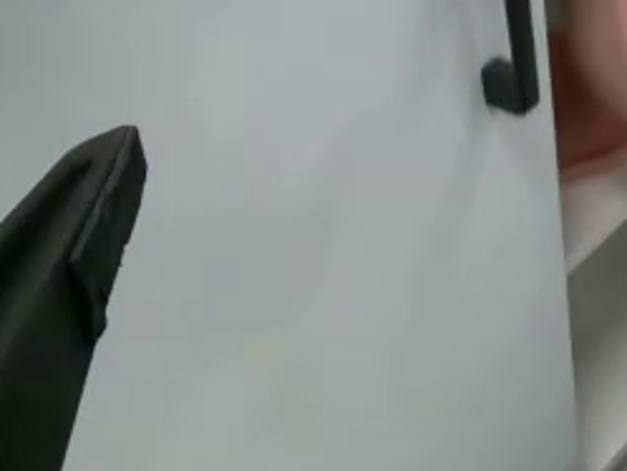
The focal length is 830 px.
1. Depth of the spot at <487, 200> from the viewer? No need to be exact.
0.37 metres
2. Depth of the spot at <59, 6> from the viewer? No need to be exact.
0.21 metres
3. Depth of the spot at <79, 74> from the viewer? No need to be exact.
0.23 metres
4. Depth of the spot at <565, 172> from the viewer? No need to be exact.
0.52 metres
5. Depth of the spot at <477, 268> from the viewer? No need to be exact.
0.38 metres
